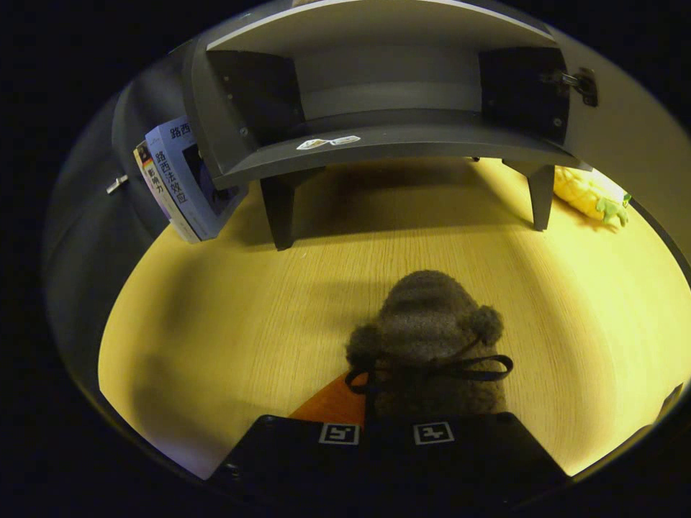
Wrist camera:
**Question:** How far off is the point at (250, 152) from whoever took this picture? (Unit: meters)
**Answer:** about 0.224 m

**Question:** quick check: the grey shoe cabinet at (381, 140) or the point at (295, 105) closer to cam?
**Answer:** the grey shoe cabinet at (381, 140)

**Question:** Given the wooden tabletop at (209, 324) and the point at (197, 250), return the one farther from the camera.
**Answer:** the point at (197, 250)

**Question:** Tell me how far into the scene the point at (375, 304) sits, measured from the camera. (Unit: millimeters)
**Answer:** about 198 mm

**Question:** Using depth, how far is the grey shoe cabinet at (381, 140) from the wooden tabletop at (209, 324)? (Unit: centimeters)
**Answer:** about 26.4 cm

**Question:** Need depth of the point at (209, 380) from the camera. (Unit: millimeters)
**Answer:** about 169 mm

